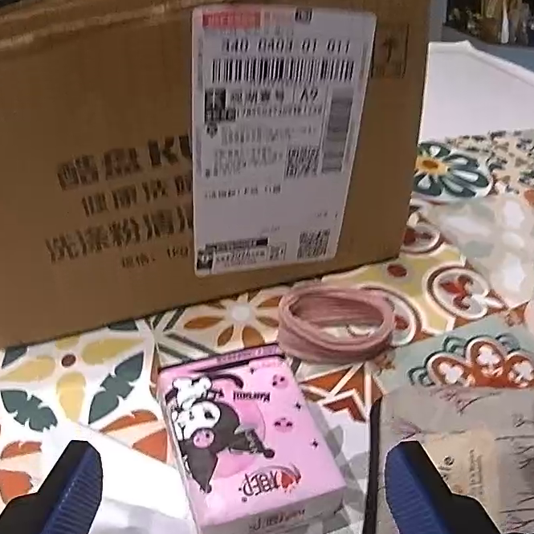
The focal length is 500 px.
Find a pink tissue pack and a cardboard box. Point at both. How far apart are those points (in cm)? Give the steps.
Pink tissue pack: at (255, 458), depth ≈ 15.9 cm
Cardboard box: at (37, 132), depth ≈ 16.3 cm
Difference across the image ≈ 14.1 cm
Depth difference = 16.3 - 15.9 = 0.4 cm
Total distance = √(difference across the image² + depth difference²) = √(14.1² + 0.4²) = 14.1 cm
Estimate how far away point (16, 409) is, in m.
0.214
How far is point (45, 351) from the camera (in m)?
0.238
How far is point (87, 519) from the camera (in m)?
0.103
